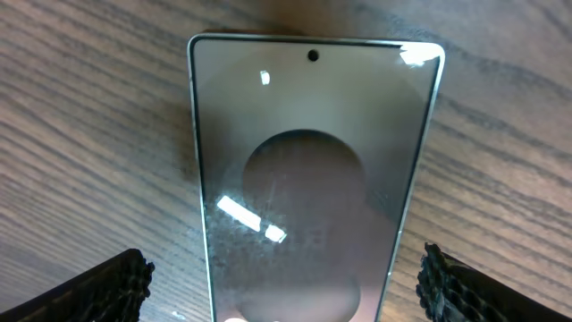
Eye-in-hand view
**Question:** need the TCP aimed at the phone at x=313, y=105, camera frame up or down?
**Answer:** Up.

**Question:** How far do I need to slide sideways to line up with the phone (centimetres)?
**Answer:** Right by 1.0 cm.

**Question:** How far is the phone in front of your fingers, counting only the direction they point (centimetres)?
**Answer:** 3.3 cm.

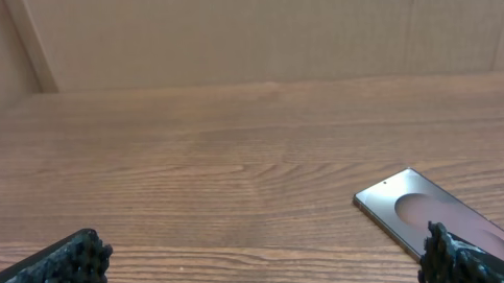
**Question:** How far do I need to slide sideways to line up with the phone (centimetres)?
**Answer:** Right by 12.9 cm.

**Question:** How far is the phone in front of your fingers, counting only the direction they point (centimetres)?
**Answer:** 18.3 cm.

